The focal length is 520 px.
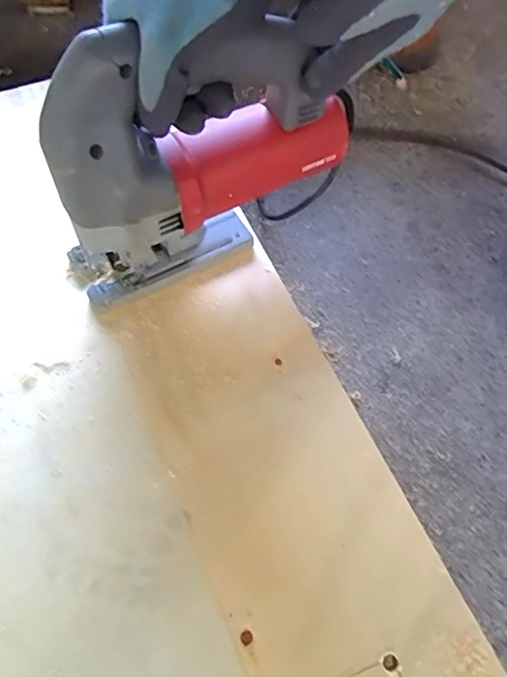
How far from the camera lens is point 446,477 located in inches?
18.58

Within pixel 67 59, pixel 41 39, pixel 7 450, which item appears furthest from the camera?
pixel 41 39

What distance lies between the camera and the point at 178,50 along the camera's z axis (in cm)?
27.4

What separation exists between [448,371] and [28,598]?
414 millimetres

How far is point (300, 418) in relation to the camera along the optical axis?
15.71 inches

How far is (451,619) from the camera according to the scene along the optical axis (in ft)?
1.099

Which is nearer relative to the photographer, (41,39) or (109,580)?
(109,580)

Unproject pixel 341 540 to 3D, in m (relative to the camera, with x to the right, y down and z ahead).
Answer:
(0.060, 0.139, 0.357)

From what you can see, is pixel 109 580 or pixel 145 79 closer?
pixel 145 79

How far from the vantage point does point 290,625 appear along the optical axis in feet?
1.086

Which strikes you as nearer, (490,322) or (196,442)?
(196,442)

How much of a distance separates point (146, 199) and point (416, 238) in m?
0.365

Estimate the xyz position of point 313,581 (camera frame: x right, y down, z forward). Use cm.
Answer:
(4.0, 16.1, 34.4)

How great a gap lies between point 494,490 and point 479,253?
0.885ft

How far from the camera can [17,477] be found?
370mm

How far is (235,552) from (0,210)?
1.252 feet

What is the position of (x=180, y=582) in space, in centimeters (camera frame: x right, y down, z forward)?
(-4.8, 16.1, 34.1)

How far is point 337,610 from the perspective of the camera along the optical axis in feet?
1.107

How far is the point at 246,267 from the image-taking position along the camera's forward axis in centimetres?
46.6

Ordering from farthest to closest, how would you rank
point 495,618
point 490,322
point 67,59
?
point 490,322 > point 495,618 > point 67,59

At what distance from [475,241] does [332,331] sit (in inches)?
8.46

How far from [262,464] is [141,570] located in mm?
107

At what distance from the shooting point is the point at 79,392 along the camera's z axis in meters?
0.404
